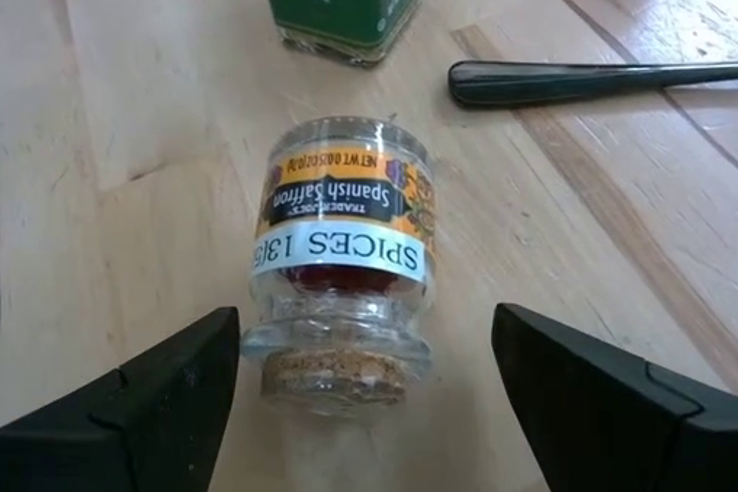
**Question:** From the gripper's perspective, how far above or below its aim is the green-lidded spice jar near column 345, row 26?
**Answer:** Around 7.0 centimetres up, I think.

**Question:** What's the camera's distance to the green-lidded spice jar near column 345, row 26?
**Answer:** 15.3 centimetres or so.

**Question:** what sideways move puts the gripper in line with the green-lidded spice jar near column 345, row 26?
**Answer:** Approximately 0.6 centimetres to the left.

